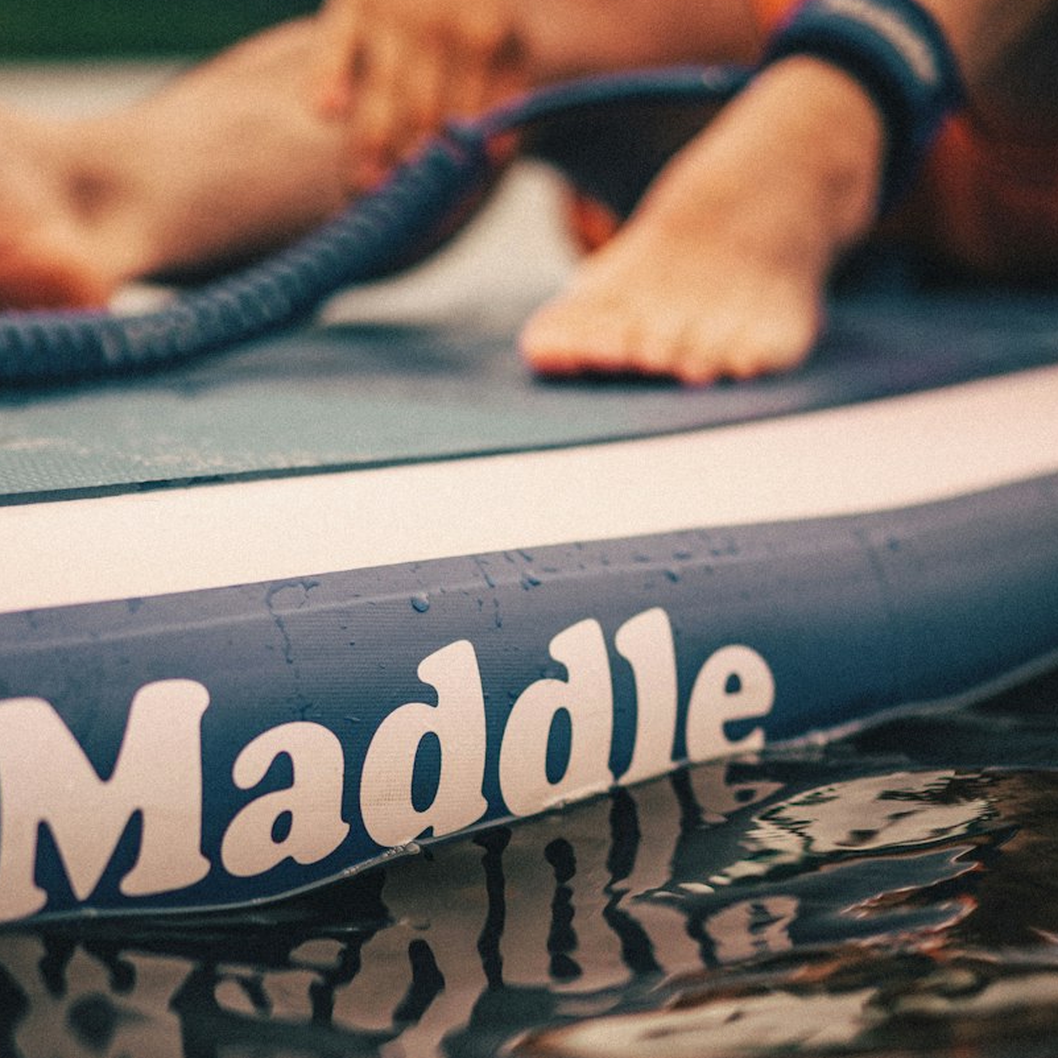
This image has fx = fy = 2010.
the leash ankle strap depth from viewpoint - 78.5 cm
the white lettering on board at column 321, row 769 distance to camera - 53.6 cm
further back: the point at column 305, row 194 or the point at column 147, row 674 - the point at column 305, row 194
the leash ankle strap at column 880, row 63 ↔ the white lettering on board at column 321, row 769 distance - 42.9 cm
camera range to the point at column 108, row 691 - 51.2 cm
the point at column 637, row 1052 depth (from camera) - 47.1 cm
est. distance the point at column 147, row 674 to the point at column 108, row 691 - 1.1 cm
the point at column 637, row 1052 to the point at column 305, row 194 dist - 59.2 cm
